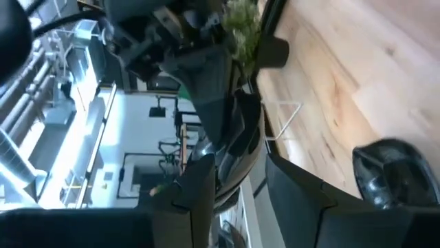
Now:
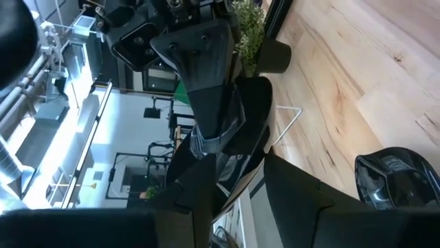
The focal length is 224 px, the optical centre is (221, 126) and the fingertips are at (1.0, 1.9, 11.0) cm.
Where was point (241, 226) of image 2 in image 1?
[245, 221]
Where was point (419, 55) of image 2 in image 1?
[409, 48]
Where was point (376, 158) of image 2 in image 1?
[372, 149]
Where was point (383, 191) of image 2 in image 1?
[379, 180]
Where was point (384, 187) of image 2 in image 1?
[381, 177]
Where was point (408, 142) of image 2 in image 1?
[401, 133]
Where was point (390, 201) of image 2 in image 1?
[387, 190]
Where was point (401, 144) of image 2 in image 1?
[395, 134]
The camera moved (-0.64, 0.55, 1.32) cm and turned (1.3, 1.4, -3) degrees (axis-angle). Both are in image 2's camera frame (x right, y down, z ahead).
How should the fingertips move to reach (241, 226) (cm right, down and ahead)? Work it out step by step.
Match in image 1: (245, 221)
Lens distortion: small
With the camera's turn undone = (245, 221) rotated by (-1.3, -1.4, 3) degrees = (235, 228)
Disparity in x = 235 - 241 = -6 px, too small to triangulate
Depth by eye ≈ 26.1 cm
Right of the camera ≈ 2.4 cm
Down from the camera ≈ 11.8 cm
Offset = (right, down, depth) - fingertips = (2.4, 11.8, 26.1) - (1.0, 1.9, 11.0) = (1.4, 9.9, 15.1) cm
Between the fingers? no
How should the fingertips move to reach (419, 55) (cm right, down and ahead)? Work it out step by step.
Match in image 1: (409, 48)
Lens distortion: small
With the camera's turn undone = (409, 48) rotated by (-1.3, -1.4, 3) degrees = (402, 65)
Disparity in x = 402 - 419 = -17 px
Pixels from centre = 402 - 221 = 181 px
Depth = (focal length · move right - pixels from centre · move ahead) / disparity = (224 · (-0.64) - 181 · 1.32) / (-17) = (-143.36 - 238.92) / (-17) = -382.28 / (-17) = 22.5 cm
Right of the camera ≈ 20.2 cm
Down from the camera ≈ -7.2 cm
Offset = (right, down, depth) - fingertips = (20.2, -7.2, 22.5) - (1.0, 1.9, 11.0) = (19.2, -9.1, 11.5) cm
Between the fingers? no
